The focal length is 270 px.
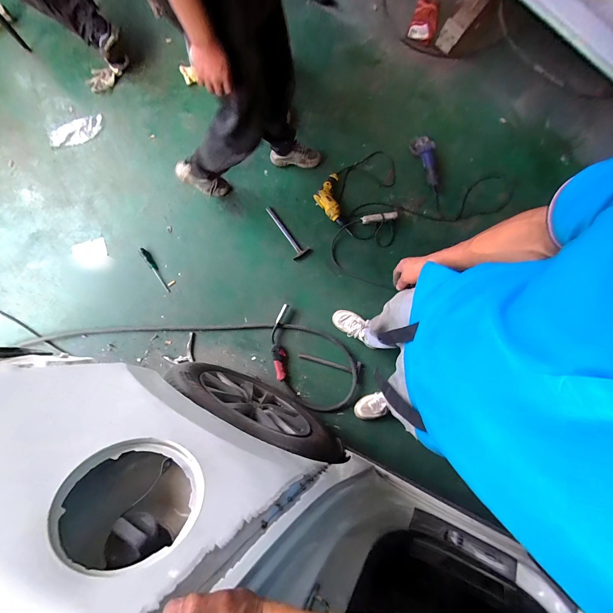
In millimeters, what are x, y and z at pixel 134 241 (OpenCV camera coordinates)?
(-908, -346, 1448)

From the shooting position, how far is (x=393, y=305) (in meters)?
0.687

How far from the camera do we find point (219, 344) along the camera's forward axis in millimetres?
1329

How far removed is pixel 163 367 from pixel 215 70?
1.163 metres

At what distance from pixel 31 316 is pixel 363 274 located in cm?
168.4

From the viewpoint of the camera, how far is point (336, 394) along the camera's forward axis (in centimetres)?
131.7

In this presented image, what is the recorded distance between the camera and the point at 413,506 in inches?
37.02

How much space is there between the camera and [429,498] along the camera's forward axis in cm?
98.7

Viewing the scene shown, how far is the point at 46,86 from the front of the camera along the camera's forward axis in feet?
5.483

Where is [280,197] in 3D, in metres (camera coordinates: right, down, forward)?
(-0.141, -0.592, 1.485)

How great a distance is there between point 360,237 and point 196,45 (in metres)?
0.975

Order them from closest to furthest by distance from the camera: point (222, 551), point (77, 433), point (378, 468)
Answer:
point (222, 551), point (77, 433), point (378, 468)

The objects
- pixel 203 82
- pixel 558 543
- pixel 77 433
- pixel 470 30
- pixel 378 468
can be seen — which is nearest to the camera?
pixel 558 543

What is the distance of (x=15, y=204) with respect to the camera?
1.507m

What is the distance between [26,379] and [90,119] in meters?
1.864

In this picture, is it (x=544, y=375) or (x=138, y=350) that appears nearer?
(x=544, y=375)

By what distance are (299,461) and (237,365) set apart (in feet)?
2.588

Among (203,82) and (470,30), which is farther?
(470,30)

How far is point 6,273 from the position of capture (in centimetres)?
141.6

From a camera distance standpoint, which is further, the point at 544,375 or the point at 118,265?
the point at 118,265

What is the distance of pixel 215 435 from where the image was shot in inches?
21.17

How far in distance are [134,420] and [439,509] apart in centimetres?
105.3

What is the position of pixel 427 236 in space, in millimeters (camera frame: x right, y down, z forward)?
(643, -373, 1453)
